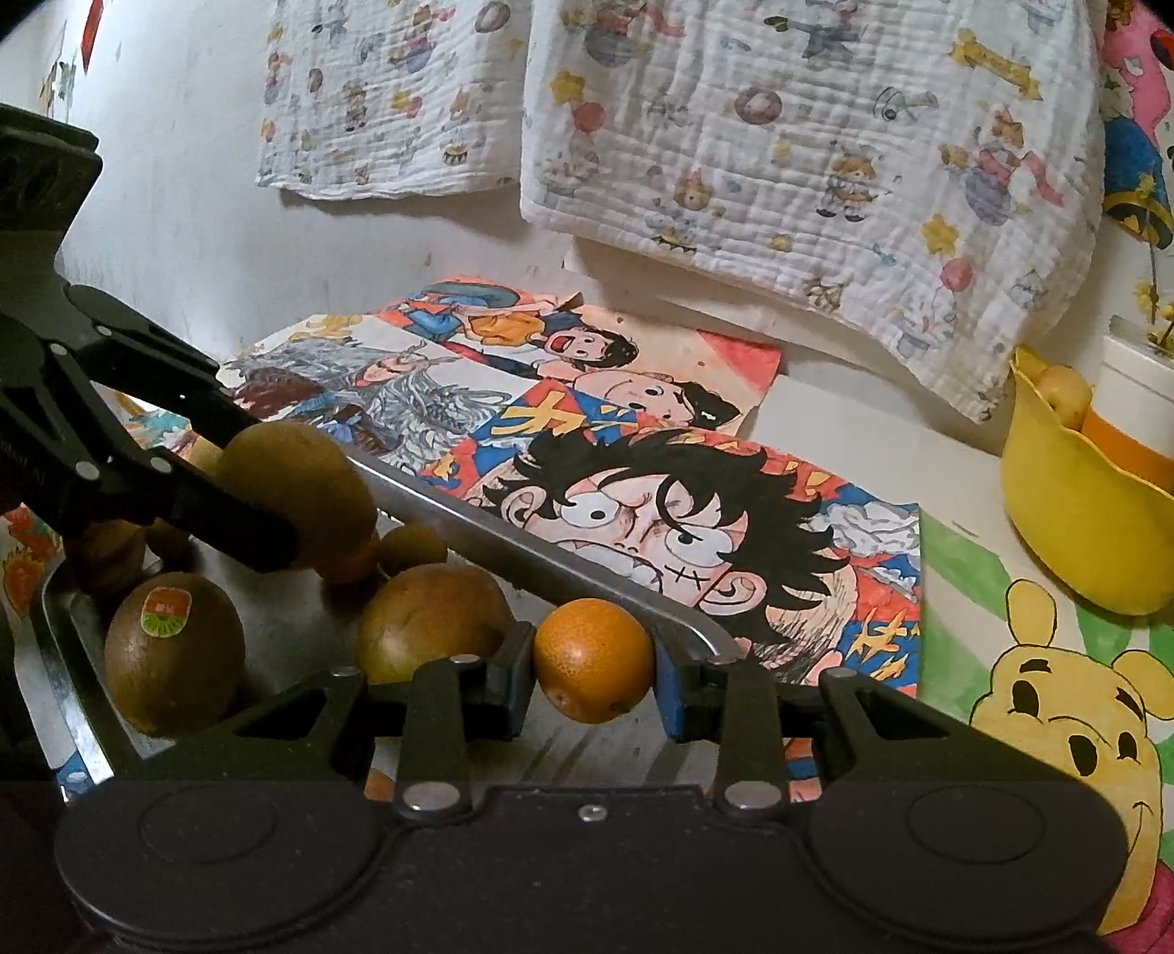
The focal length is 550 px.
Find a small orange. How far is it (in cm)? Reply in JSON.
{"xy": [593, 654], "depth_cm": 12.6}
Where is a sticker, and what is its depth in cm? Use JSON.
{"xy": [165, 607], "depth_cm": 13.5}
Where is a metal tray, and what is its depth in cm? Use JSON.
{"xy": [299, 624], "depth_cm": 19.9}
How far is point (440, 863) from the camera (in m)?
0.04
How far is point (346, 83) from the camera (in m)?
0.47
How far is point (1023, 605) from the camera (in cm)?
23.8
